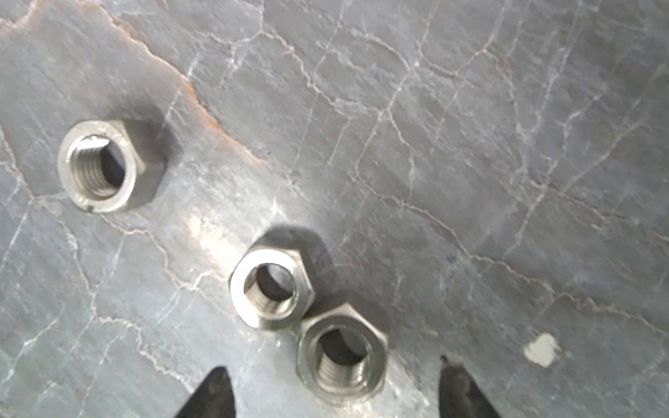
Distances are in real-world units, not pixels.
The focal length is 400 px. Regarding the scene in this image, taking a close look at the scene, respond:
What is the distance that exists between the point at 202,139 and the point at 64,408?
9.5 centimetres

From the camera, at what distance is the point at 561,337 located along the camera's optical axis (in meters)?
0.114

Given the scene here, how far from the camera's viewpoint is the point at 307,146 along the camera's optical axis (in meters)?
0.112

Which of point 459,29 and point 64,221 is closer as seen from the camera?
point 459,29

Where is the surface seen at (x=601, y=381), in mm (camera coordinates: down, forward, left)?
(43, 115, -72)

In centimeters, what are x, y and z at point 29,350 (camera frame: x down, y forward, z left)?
(4.2, 13.4, 9.9)

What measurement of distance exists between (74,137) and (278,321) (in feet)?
0.236

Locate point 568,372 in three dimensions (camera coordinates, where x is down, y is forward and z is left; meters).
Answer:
(0.041, 0.116, -0.063)

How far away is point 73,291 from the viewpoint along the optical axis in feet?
0.421

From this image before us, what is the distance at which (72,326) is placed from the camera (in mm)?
131

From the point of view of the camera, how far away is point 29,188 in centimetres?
12.4

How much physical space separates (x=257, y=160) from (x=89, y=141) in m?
0.045

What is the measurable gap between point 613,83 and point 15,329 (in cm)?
18.8

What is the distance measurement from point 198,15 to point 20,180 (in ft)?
0.246

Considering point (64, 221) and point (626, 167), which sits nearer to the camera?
point (626, 167)

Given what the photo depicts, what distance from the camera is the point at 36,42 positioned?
0.378 ft

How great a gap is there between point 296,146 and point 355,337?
0.173ft

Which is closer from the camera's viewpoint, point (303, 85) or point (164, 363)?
point (303, 85)

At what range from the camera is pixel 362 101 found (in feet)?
0.355

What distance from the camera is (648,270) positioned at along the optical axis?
10.8 cm

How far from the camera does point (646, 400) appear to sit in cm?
11.5
